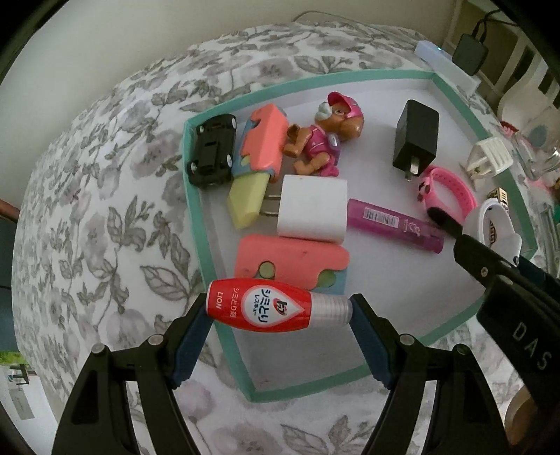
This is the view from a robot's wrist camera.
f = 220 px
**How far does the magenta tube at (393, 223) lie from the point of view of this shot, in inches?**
5 inches

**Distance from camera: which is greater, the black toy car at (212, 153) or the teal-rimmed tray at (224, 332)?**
The black toy car

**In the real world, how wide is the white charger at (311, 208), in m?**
0.04 metres

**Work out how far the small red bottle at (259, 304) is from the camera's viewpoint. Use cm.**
10 centimetres

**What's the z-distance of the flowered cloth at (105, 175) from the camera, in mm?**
211 millimetres

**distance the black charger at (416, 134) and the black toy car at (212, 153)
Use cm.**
15 centimetres

